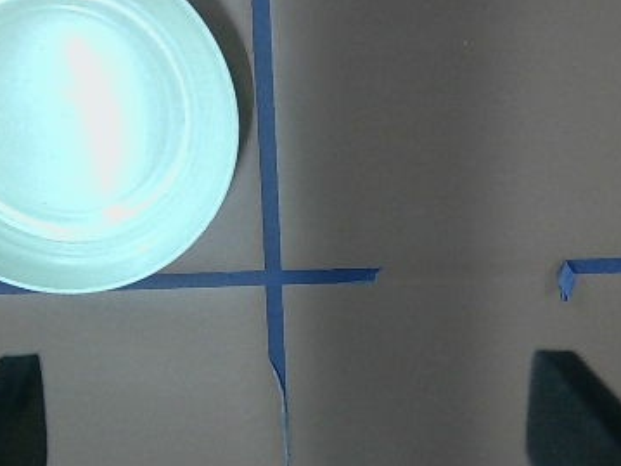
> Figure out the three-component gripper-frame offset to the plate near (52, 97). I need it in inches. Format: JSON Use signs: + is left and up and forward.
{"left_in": 4.4, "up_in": 0.8, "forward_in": 11.4}
